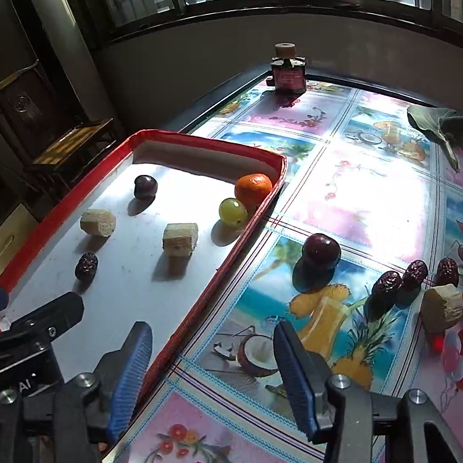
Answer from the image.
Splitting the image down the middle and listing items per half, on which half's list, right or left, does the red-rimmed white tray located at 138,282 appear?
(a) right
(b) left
b
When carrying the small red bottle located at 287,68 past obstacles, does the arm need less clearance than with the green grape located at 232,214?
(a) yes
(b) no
b
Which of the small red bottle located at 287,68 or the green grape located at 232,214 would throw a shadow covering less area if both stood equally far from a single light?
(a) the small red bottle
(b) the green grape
b
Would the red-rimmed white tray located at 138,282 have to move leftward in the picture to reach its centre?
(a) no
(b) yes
a
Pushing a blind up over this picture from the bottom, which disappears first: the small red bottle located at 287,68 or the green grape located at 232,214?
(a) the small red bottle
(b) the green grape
b
